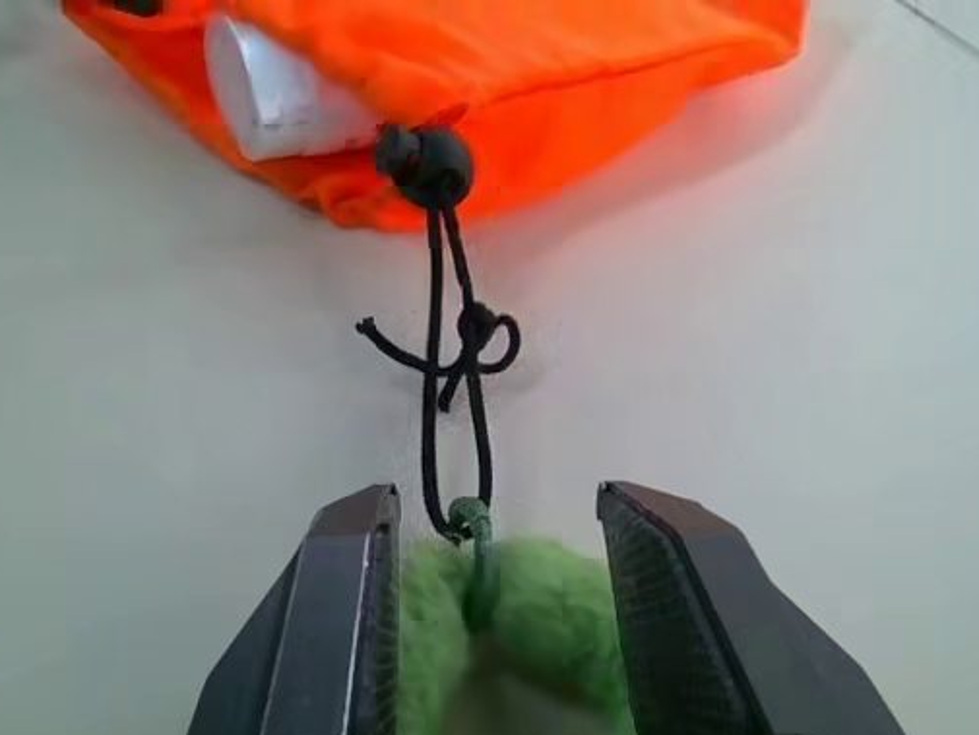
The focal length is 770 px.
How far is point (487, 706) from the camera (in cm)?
11.3
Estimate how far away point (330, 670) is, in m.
0.064
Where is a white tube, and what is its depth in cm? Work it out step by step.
Location: (280, 94)
Edges: (206, 58), (337, 151)
Size in pixels = √((337 − 206)² + (151 − 58)²) = 161 px
Actual size ≈ 3.6 cm
Distance = focal length × actual size / size in pixels = 770 × 3.6 / 161 = 17.2 cm
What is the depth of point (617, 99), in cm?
18.7
